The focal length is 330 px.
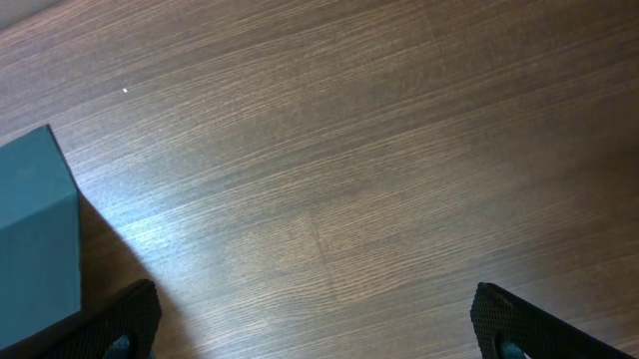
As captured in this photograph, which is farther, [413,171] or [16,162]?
[16,162]

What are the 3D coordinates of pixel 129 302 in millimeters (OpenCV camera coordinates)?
(-47, 31, 80)

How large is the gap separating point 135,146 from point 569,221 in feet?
1.417

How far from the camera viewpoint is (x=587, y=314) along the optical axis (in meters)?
0.308

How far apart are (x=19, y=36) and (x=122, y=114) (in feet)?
0.438

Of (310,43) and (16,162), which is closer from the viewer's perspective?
(310,43)

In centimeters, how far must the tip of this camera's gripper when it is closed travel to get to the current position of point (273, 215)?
23.2

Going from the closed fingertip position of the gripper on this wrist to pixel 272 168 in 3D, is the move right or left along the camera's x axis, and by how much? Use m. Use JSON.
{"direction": "left", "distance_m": 0.044}

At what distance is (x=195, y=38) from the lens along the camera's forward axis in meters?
0.318

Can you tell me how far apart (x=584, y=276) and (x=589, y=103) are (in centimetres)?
16.4

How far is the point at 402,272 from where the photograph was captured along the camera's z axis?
317 mm

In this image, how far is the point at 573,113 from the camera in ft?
0.984

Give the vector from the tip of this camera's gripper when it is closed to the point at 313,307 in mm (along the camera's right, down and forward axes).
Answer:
(-3, 95, 230)

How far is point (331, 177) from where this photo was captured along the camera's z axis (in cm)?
31.7

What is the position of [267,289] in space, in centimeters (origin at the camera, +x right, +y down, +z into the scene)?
(-5.0, 11.3, 32.6)

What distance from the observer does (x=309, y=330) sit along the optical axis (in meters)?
0.326

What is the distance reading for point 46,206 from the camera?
0.336 m

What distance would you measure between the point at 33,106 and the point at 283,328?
0.345m

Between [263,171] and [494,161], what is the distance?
223 millimetres

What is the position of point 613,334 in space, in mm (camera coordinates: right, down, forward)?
(283, 149, 307)

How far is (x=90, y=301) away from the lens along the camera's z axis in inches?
13.38

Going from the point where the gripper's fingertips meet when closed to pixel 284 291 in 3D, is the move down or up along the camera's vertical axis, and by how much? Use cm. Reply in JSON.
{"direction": "down", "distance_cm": 7.9}

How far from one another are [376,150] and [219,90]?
166mm

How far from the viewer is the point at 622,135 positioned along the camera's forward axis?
0.978 feet
